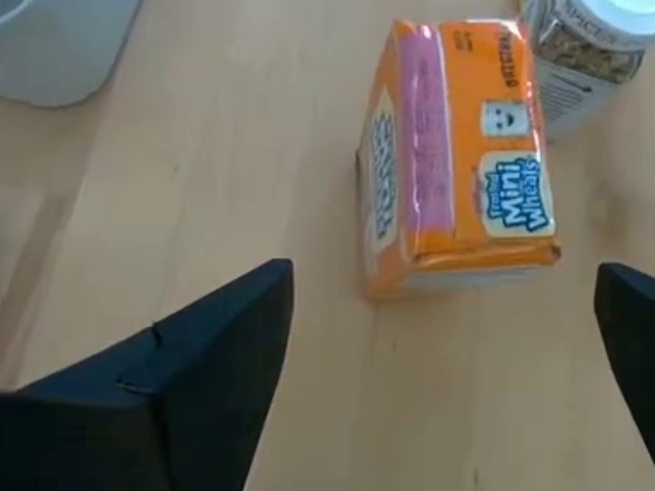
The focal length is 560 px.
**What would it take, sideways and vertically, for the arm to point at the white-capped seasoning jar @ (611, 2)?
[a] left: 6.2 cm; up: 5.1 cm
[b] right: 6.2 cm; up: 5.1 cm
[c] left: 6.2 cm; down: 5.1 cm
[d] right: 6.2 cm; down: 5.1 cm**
b

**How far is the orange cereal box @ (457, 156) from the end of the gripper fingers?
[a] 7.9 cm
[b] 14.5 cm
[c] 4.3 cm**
c

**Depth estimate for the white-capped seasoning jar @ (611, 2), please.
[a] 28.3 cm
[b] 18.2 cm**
b

